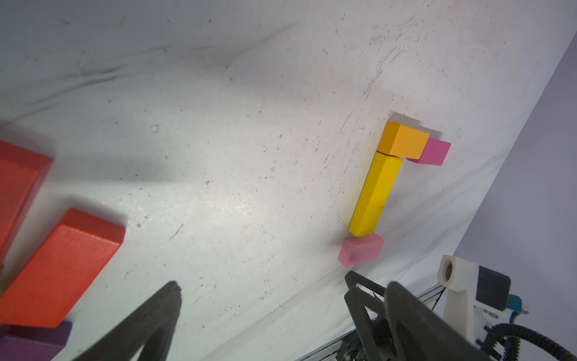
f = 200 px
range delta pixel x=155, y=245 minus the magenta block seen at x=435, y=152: -11 centimetres.
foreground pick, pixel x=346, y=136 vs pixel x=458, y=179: Pixel x=346, y=136.
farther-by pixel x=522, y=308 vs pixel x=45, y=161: 11 centimetres.
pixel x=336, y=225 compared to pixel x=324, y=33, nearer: Pixel x=324, y=33.
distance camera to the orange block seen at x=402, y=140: 21 centimetres.
